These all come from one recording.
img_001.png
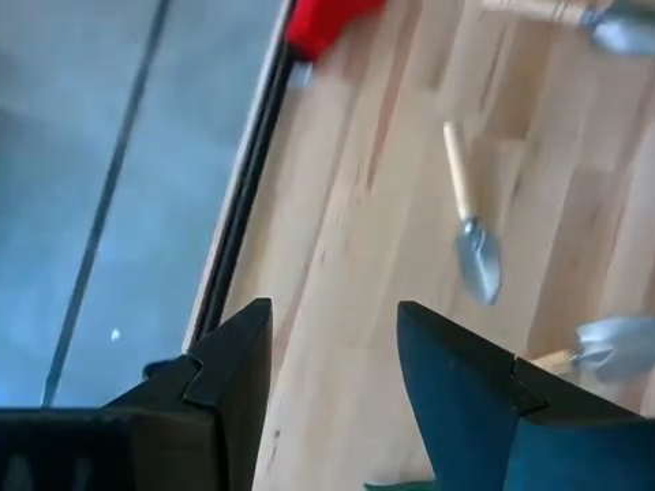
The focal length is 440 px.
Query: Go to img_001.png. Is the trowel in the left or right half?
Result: Right
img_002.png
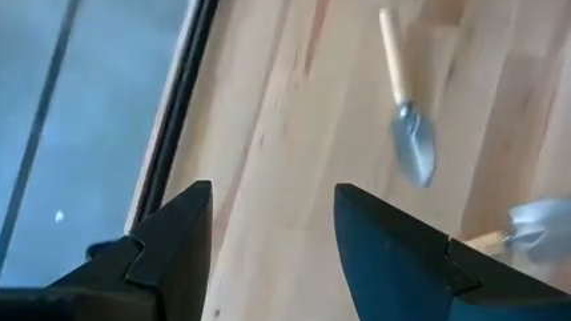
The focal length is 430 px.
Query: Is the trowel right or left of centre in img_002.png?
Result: Right
